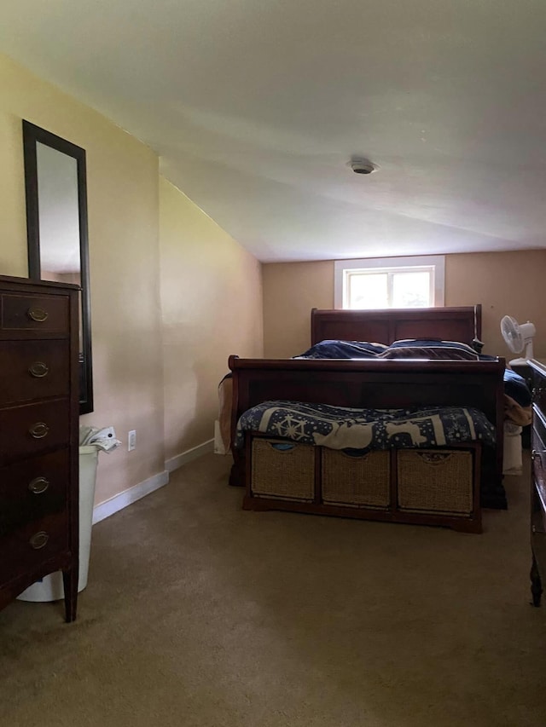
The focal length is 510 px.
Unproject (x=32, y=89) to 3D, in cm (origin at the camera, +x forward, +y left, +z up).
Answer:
(221, 103, 118)

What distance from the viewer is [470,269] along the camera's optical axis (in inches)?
185

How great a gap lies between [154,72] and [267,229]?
2188 mm

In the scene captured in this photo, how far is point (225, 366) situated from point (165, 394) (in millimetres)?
1022

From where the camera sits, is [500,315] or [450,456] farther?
[500,315]

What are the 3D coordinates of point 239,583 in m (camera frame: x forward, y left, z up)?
(1.94, 0.13, -0.83)

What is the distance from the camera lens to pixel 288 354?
17.3 ft

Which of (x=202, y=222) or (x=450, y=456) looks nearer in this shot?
(x=450, y=456)

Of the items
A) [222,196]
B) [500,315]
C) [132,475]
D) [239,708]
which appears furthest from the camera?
[500,315]

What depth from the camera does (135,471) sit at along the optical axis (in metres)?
2.95

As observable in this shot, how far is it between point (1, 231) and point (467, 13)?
72.7 inches

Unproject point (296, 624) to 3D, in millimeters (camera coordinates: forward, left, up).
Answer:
(1669, -76, -849)

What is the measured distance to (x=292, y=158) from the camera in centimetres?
291

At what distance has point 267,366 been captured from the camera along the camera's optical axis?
298cm

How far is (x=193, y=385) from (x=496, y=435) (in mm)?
2159

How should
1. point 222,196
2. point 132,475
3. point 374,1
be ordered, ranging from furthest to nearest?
point 222,196 → point 132,475 → point 374,1

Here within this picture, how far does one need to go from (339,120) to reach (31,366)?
5.76 feet

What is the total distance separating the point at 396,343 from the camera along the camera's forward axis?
4520 millimetres

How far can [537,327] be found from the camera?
179 inches

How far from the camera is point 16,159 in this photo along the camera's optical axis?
211 cm

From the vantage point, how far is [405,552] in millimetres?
2205

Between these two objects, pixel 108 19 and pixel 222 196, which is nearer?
pixel 108 19

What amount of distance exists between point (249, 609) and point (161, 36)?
2.10 metres
